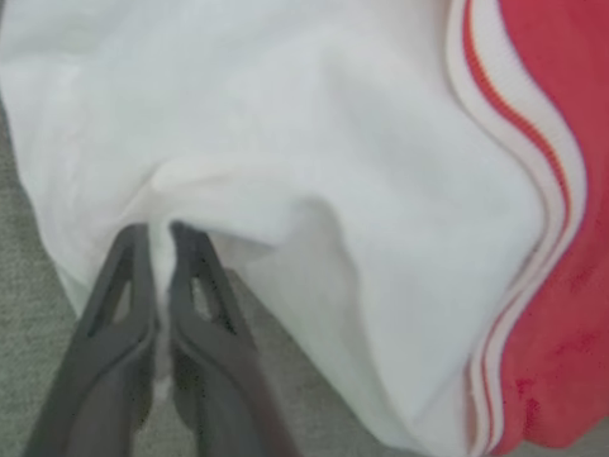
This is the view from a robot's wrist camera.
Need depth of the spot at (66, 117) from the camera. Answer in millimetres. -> Depth: 97 mm.
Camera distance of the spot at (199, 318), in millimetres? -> Its depth is about 81 mm.
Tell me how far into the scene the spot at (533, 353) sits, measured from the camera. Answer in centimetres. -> The depth is 15.7 cm.
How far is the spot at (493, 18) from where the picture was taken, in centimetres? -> I'd say 13.0 cm.
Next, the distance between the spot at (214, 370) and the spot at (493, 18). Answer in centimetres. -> Roughly 9.2 cm.
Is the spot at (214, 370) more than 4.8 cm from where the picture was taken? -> yes
